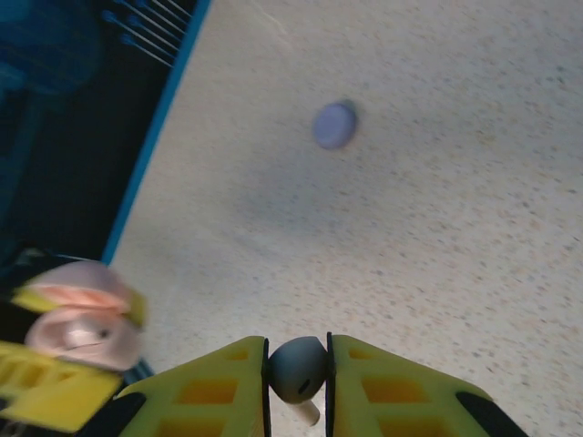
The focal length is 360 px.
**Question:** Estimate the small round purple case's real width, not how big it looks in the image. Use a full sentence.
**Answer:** The width across the small round purple case works out to 2.0 inches.

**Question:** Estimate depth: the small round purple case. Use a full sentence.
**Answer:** From where the picture was taken, the small round purple case is about 14.5 inches away.

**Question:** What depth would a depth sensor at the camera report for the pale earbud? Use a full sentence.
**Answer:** The camera sees the pale earbud at a depth of 3.2 inches.

